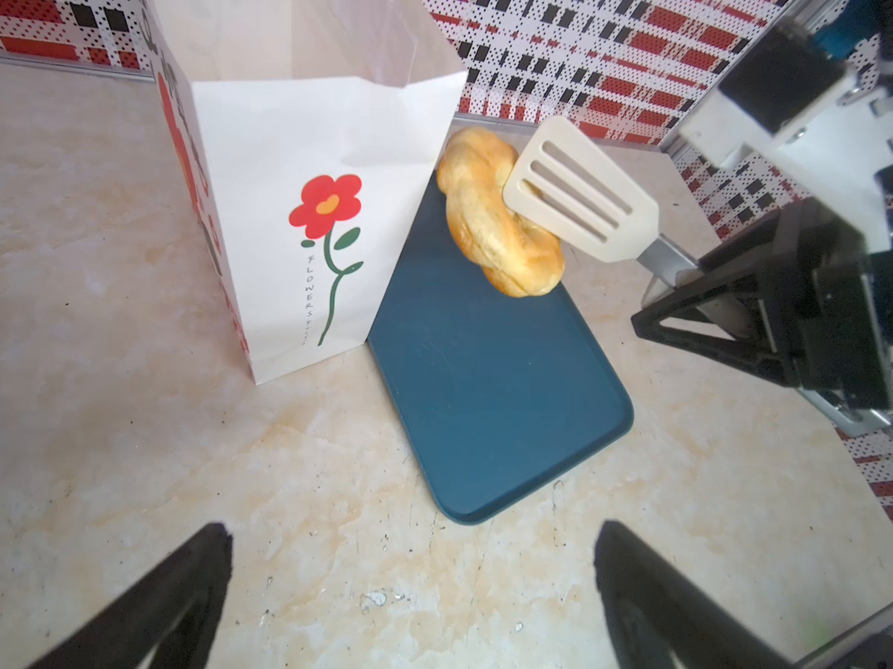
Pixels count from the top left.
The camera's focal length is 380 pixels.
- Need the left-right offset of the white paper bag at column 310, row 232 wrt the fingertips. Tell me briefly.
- Best guess: 5 cm left.
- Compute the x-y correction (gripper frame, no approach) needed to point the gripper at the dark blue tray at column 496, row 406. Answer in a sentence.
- You'd move 9 cm right and 16 cm down.
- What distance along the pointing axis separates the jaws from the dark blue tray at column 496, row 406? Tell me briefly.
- Estimated 26 cm.
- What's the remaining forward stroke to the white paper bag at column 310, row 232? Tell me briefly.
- About 14 cm, forward only.
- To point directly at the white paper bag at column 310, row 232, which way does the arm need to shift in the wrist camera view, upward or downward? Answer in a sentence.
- Nudge it up.
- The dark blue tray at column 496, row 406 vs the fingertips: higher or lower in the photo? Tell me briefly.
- In the photo, the dark blue tray at column 496, row 406 appears higher than the fingertips.
